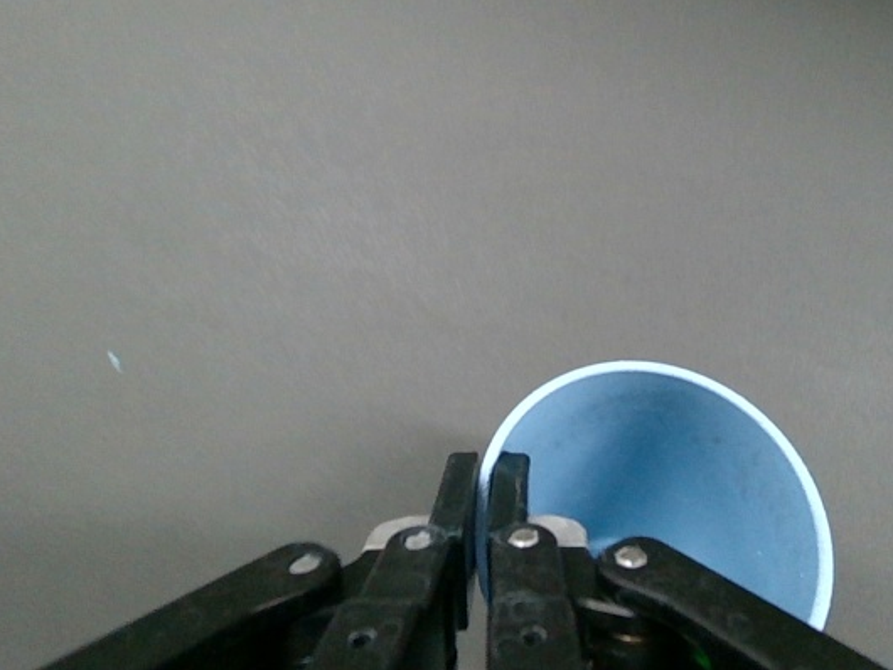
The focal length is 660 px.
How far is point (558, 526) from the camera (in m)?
0.131
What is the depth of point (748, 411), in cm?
16.1
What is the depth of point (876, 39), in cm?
31.5
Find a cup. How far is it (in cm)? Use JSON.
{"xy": [644, 448], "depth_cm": 19.6}
